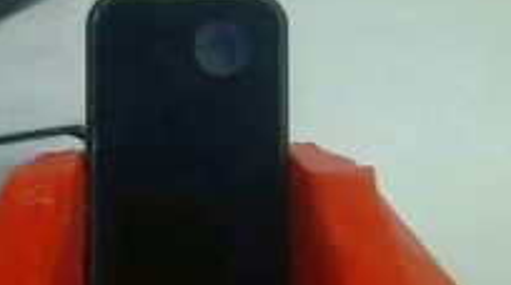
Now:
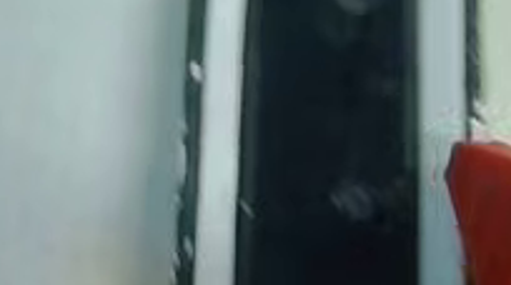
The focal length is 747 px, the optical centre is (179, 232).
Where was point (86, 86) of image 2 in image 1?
out of view
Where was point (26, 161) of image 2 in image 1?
out of view
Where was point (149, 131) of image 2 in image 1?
out of view
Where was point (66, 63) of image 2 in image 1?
out of view
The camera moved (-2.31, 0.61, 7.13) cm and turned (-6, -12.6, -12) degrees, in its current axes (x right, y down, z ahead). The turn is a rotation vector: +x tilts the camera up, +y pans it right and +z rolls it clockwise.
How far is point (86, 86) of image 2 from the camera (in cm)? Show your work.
Match in image 1: out of view, so can't triangulate
Depth by eye ~ 15.2 cm
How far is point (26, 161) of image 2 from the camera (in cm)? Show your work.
Match in image 1: out of view, so can't triangulate
Depth by eye ~ 15.0 cm
